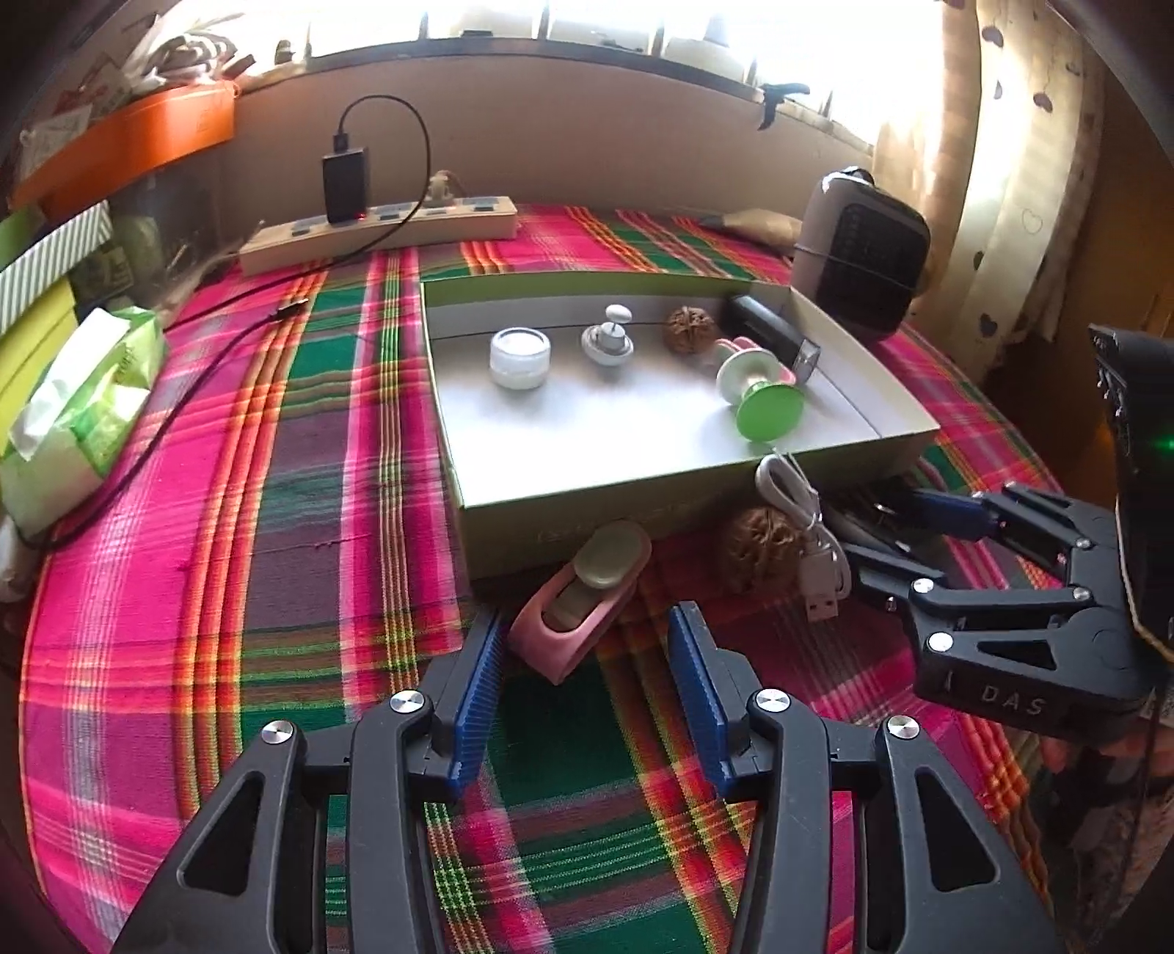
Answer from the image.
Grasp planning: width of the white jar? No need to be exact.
3cm
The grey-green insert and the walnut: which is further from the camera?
the walnut
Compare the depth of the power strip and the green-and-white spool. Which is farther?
the power strip
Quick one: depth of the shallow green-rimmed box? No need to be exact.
12cm
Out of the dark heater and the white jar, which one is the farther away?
the dark heater
